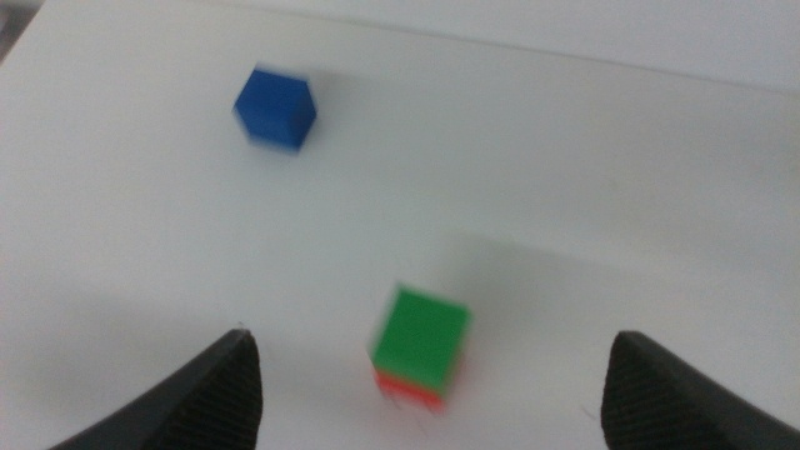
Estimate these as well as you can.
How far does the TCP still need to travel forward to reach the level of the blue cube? 376 mm or so.
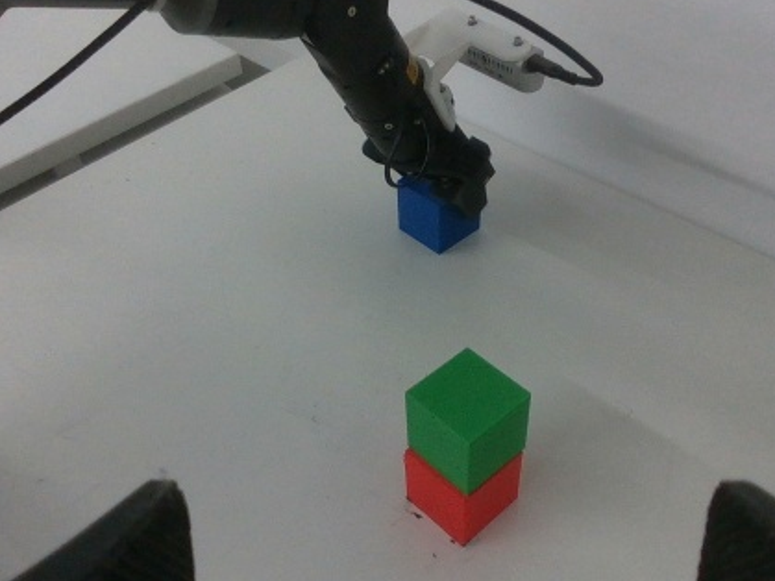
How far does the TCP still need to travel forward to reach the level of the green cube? 311 mm or so.
